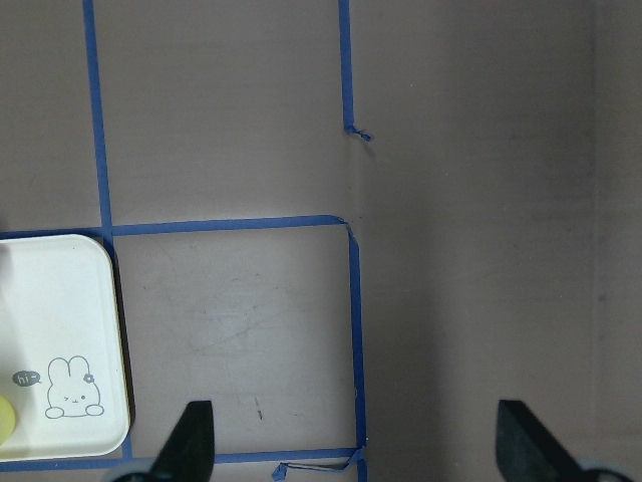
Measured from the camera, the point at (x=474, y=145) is 44.8 cm away.
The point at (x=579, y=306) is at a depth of 46.4 cm.
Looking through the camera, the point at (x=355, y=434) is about 47.6 cm away.
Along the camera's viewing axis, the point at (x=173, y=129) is 44.6 cm out.
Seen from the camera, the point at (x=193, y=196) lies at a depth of 45.3 cm.
